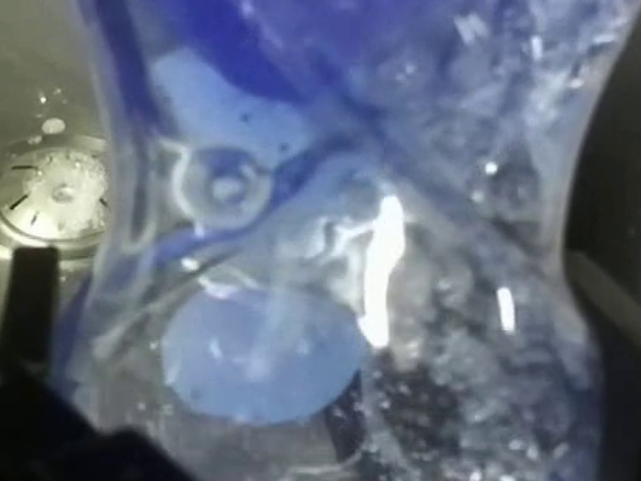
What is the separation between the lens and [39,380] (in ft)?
0.385

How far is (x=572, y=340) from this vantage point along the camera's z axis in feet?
0.527

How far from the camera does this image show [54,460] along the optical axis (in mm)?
96

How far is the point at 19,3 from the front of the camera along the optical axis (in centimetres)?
45.2

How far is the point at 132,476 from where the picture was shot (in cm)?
9.5

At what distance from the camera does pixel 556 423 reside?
0.523 feet

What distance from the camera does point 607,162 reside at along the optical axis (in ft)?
1.410

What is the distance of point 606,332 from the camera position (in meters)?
0.155

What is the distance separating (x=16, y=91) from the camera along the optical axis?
0.511 meters
